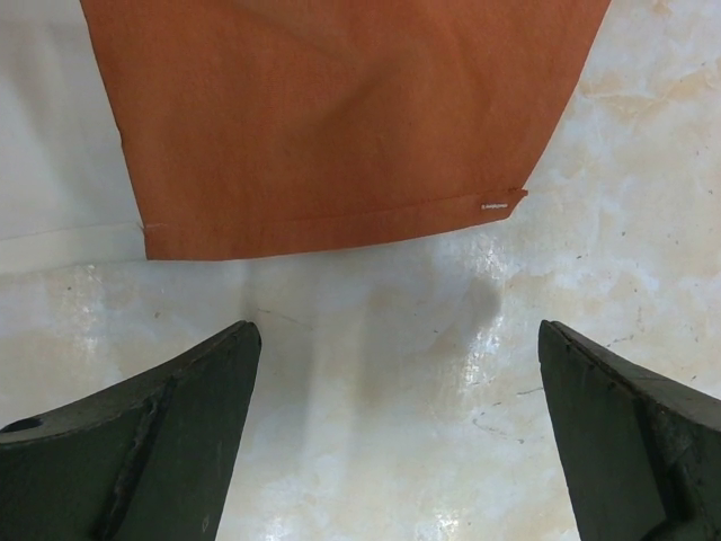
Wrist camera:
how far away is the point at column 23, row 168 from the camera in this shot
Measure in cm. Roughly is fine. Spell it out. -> fourteen centimetres
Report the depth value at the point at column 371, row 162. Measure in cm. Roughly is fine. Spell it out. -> fifteen centimetres
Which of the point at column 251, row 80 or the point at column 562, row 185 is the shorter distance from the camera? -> the point at column 251, row 80
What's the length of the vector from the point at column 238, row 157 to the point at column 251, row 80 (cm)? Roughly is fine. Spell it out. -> two centimetres
